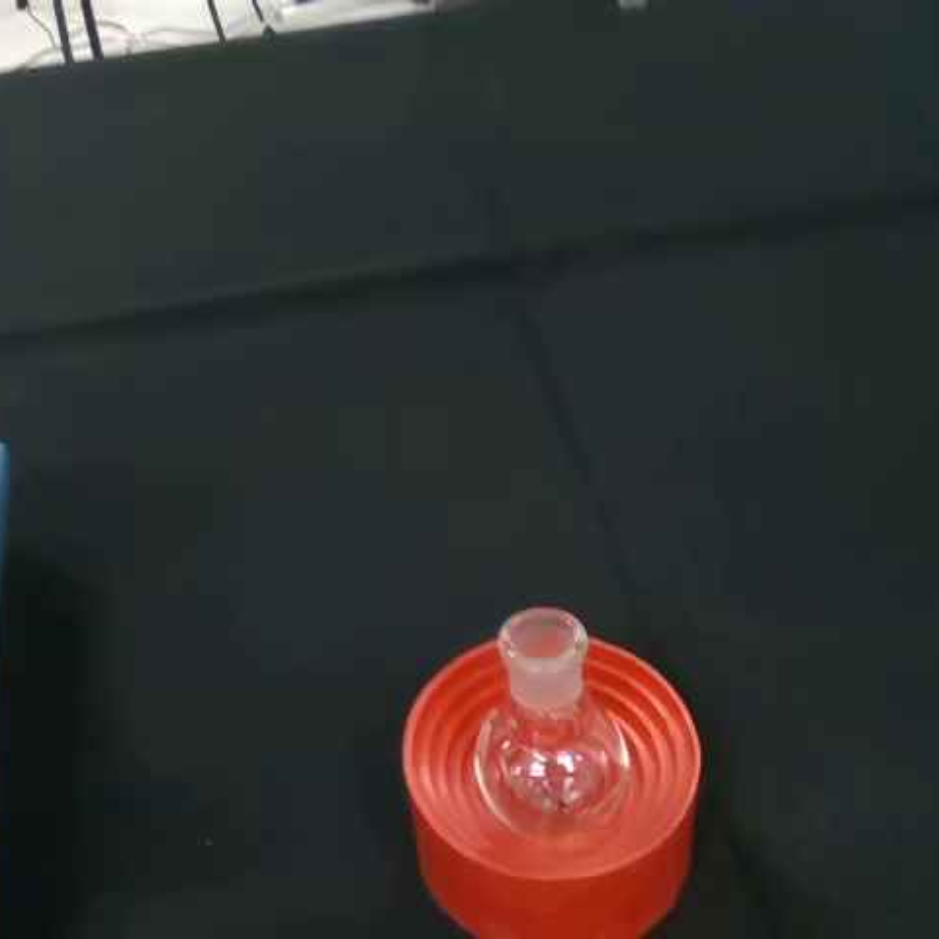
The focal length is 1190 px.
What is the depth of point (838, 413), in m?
0.554
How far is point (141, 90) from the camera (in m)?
0.835
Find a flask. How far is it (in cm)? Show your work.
Pixel: (546, 752)
Edges: (492, 712), (624, 740)
Span in the image = sqrt((624 - 492)^2 + (740 - 712)^2) = 135 px
True span ≈ 4.2 cm
Distance = focal length * true span / span in the image = 1190 * 4.2 / 135 = 37.0 cm
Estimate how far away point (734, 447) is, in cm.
54.4
